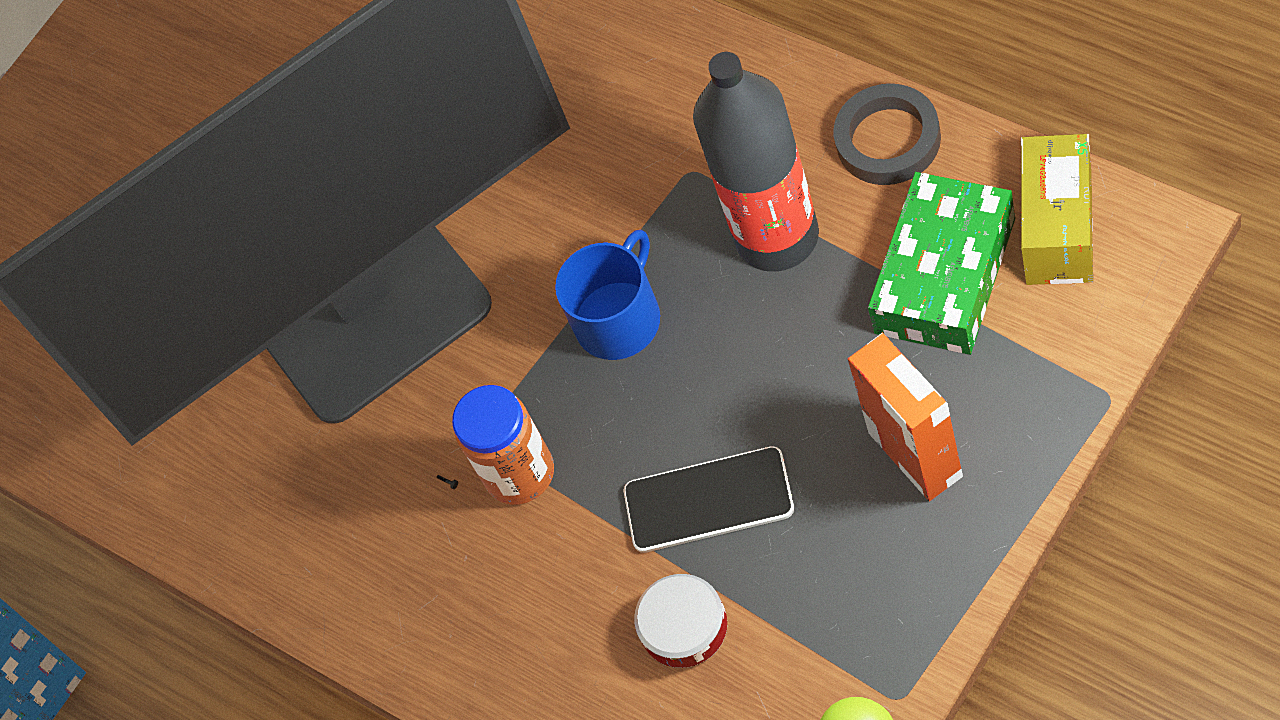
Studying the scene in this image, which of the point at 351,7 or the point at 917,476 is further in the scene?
the point at 351,7

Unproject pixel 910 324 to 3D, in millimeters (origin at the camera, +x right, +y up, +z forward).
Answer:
(265, 35, 2397)

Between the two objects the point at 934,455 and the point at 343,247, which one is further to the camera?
the point at 343,247

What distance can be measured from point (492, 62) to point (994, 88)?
4.002ft

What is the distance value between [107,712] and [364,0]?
1.08m

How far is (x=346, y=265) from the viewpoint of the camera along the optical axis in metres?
2.48

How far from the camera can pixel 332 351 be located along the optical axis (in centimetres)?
255.5

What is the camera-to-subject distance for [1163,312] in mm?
2392

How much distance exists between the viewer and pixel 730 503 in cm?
238.3

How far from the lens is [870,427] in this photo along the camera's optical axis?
2369 millimetres

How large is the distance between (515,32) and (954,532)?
641 mm

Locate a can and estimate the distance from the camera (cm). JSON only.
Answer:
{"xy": [681, 620], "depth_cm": 230.9}

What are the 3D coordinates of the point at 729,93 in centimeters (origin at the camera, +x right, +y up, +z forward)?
(8.3, 24.6, 226.5)

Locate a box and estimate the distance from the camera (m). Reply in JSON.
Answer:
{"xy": [942, 262], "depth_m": 2.402}

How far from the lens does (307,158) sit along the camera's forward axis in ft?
7.63

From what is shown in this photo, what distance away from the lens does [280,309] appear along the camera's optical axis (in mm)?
2464

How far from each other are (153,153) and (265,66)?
15.9 cm

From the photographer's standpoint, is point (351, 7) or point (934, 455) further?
point (351, 7)

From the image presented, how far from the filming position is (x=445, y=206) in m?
2.51
